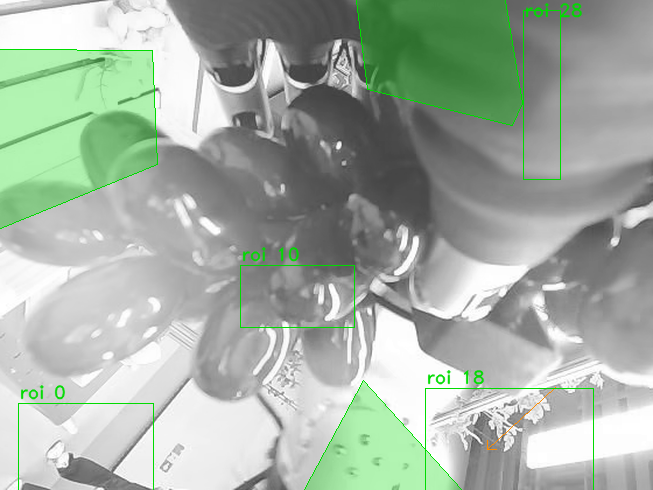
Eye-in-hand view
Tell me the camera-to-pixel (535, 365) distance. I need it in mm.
Roughly 121 mm from the viewpoint.

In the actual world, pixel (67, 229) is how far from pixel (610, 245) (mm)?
Best guess: 135 mm.

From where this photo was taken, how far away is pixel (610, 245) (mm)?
85 mm from the camera.

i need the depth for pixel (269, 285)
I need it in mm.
Roughly 88 mm.

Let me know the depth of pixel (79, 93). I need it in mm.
Estimated at 415 mm.

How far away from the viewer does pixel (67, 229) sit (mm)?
It's 97 mm away.

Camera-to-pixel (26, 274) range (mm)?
The camera is 349 mm from pixel (26, 274).

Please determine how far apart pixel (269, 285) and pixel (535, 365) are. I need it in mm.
My estimate is 99 mm.

